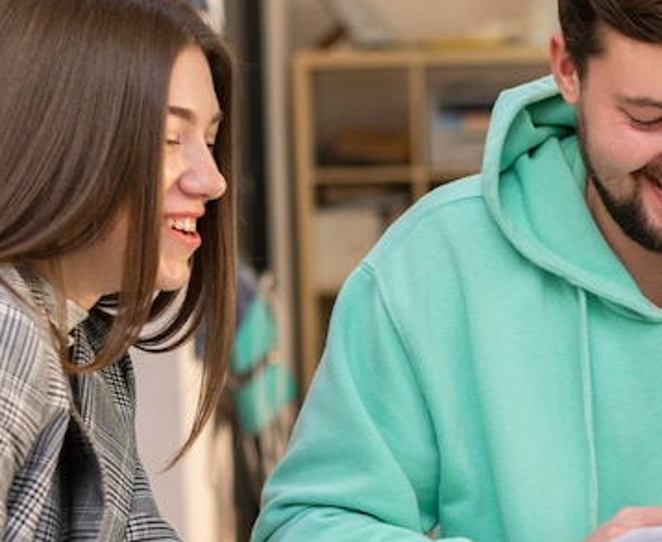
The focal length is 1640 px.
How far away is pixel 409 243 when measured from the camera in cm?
172

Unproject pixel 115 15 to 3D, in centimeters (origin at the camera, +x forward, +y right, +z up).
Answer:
(125, -16, 19)

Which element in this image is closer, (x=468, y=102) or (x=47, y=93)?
(x=47, y=93)

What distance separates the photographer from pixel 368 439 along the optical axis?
160 cm

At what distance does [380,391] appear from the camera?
5.41ft

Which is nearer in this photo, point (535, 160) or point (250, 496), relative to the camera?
point (535, 160)

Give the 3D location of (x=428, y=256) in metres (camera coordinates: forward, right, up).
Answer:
(1.71, 0.10, 0.02)

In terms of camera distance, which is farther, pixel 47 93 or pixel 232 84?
pixel 232 84

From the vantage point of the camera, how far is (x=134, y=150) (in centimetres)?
121

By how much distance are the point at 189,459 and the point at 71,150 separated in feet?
6.22

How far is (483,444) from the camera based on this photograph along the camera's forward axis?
5.42 ft

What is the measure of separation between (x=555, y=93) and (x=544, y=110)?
0.03 meters

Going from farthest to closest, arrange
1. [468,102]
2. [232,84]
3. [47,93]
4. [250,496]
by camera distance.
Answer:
[468,102], [250,496], [232,84], [47,93]

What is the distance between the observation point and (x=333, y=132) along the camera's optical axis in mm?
6055

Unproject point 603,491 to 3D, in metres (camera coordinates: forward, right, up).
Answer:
(1.65, 0.28, -0.22)

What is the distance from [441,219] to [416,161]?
4.05m

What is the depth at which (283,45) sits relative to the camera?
5831mm

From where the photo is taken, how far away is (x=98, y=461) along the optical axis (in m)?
1.24

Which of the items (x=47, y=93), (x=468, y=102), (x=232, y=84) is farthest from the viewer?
(x=468, y=102)

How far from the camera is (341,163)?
5.83 m

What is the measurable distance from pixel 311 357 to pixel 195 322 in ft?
14.0

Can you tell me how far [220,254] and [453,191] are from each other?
1.36 ft

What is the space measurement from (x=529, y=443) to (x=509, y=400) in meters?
0.05
